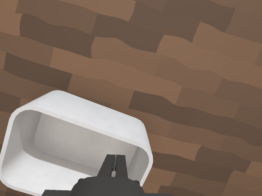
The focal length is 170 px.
The bin near x=68, y=145 is at a depth of 11.6 inches.
The direct distance between the spot at x=145, y=23 and the spot at x=172, y=75 works out to 3.4 inches.
The spot at x=21, y=178 sits 9.1 inches from the camera.
The spot at x=34, y=144 appears at a camera distance of 11.4 inches.
The direct distance between the spot at x=221, y=142 and the bin near x=68, y=145 works out to 10.4 inches.
